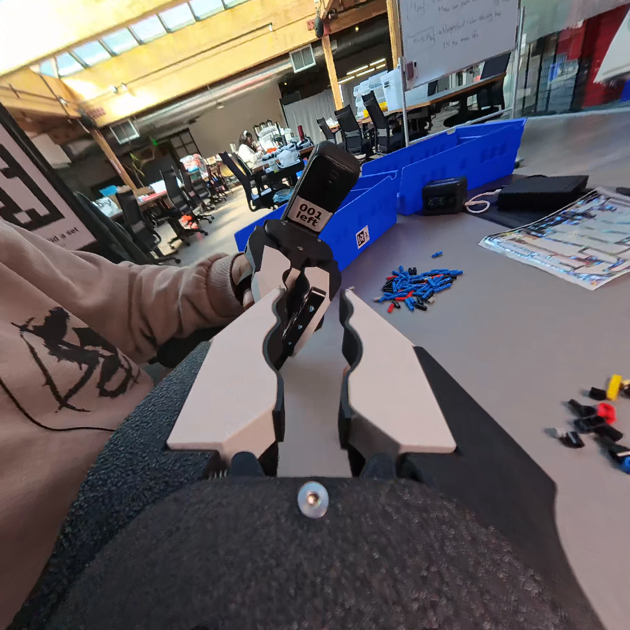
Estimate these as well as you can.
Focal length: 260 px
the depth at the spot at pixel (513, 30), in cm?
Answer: 213.4 cm from the camera.
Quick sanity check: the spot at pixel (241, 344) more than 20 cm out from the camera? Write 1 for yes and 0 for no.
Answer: 0
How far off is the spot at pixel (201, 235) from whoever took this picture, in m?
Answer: Approximately 4.670 m.
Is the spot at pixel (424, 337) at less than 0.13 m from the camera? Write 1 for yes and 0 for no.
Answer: 0
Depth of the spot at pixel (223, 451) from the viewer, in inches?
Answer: The spot at pixel (223, 451) sits about 2.5 in away.
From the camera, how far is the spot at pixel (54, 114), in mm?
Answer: Roughly 4888 mm from the viewpoint.
